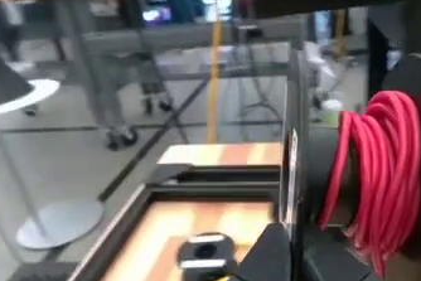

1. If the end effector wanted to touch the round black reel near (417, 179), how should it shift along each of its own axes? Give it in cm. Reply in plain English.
Travel 3.3 cm right, 1.7 cm up and 0.2 cm forward.
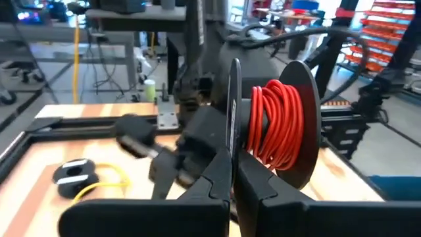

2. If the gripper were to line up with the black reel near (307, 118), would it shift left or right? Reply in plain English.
For the black reel near (307, 118), it's right.
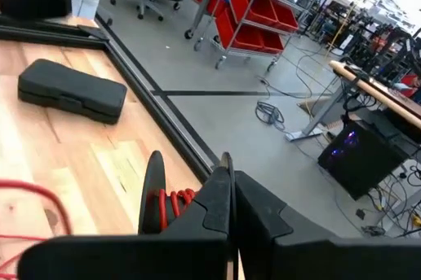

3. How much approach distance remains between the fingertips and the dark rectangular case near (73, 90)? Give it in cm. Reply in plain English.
32.9 cm or so.
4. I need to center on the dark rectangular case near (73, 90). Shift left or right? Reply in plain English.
Left, no doubt.
